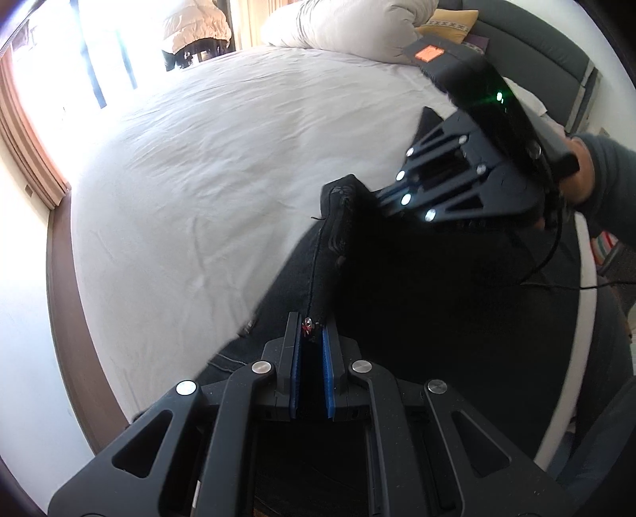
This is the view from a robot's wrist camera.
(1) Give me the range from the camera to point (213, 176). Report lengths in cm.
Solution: roughly 33.3 cm
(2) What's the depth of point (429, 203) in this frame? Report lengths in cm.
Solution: roughly 17.1 cm
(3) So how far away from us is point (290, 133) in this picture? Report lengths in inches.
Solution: roughly 15.7 in
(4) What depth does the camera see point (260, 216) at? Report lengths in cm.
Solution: roughly 28.8 cm
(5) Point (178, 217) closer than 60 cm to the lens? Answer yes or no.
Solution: yes
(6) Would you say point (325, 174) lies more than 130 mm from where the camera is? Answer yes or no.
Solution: yes
